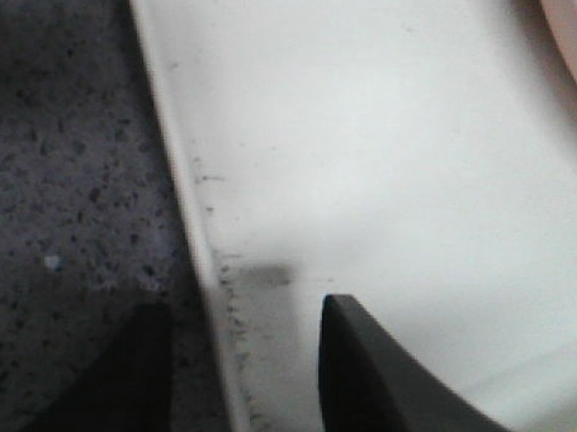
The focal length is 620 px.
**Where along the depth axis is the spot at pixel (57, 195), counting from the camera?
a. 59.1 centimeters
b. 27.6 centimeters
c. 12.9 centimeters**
c

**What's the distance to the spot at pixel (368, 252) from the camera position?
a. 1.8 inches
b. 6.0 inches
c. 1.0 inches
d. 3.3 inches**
b

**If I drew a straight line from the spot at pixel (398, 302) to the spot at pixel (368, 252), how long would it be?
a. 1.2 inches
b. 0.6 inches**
b

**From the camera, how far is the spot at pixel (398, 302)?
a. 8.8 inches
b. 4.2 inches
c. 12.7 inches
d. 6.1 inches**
d

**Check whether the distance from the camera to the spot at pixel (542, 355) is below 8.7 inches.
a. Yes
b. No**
a

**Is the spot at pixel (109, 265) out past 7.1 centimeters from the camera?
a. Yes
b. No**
a

